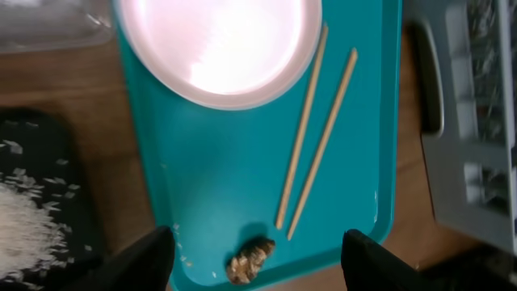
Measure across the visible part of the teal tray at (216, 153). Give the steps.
Physical size ≈ 30.6 cm
Edges: (143, 167), (396, 128)
Size in the image = sqrt((396 - 143)^2 + (167 - 128)^2) = 256 px
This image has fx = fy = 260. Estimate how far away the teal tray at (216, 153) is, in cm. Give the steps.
Depth = focal length * physical size / size in the image = 260 * 30.6 / 256 = 31.1 cm
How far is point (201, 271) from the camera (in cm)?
30.7
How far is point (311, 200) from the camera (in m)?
0.336
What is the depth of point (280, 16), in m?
0.273
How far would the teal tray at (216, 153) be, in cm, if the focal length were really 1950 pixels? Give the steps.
Depth = focal length * physical size / size in the image = 1950 * 30.6 / 256 = 233.1 cm
